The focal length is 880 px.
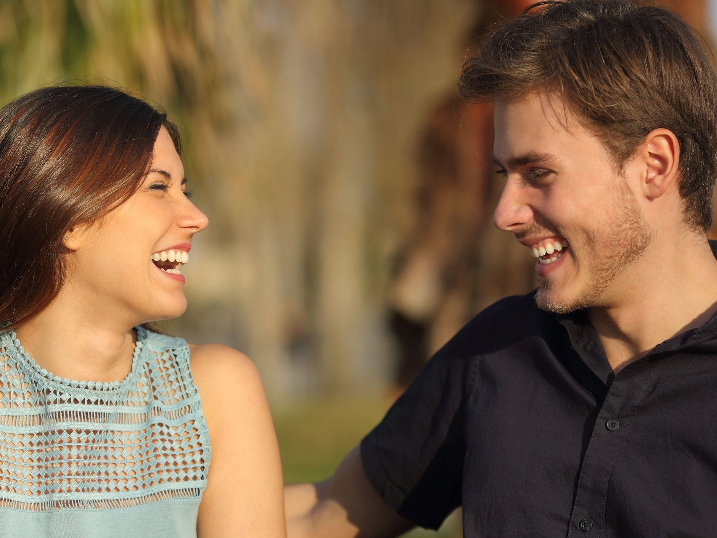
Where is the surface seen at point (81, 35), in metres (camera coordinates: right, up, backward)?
(-1.27, 1.07, -3.96)

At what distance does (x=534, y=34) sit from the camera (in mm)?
2409

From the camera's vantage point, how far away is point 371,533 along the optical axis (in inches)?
107

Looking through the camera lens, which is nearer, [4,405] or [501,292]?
[4,405]

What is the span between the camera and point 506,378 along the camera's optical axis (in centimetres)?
244

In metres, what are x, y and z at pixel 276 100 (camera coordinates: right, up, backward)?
(-0.49, 1.00, -5.22)

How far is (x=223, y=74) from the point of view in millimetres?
4280

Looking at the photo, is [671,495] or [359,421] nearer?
[671,495]

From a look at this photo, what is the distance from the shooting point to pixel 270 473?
244 centimetres

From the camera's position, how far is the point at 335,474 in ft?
9.11

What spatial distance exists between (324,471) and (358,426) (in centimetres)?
145

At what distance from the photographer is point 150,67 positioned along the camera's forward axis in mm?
3960

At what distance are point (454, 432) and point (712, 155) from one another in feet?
3.39

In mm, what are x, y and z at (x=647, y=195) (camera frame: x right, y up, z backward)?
(746, 191, -2313)

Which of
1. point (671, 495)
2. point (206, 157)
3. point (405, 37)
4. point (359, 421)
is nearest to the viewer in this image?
point (671, 495)

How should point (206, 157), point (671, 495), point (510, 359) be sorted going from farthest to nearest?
point (206, 157)
point (510, 359)
point (671, 495)

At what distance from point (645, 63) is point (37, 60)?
268 centimetres

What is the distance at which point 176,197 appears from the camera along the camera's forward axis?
240 cm

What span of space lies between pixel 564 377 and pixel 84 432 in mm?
1268

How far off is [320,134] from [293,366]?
948 cm

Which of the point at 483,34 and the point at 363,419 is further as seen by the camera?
the point at 363,419

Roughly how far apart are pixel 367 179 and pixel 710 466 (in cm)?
921

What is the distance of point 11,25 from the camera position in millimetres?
3851
